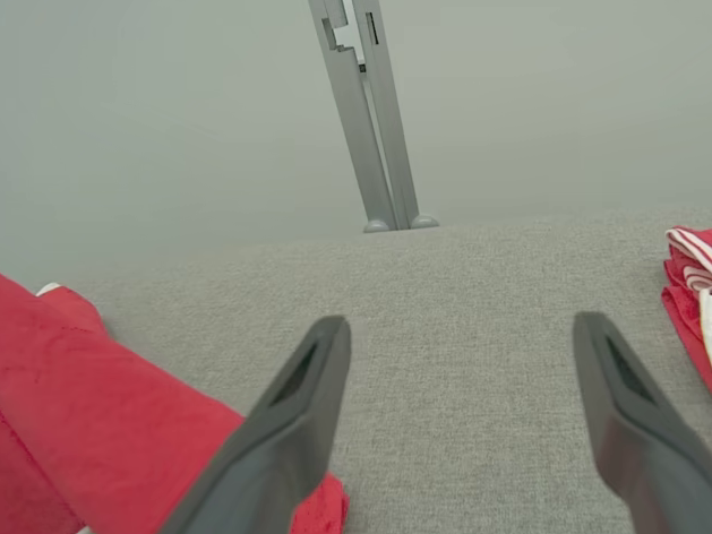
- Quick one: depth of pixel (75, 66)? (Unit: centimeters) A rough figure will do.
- ~79 cm
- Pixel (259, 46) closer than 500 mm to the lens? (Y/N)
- N
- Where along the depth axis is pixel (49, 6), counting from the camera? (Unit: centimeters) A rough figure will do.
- ~75 cm
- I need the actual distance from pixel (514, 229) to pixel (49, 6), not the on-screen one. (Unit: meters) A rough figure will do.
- ~0.66 m
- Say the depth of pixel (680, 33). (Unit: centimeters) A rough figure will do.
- ~58 cm
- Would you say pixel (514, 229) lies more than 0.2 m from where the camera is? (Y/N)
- Y
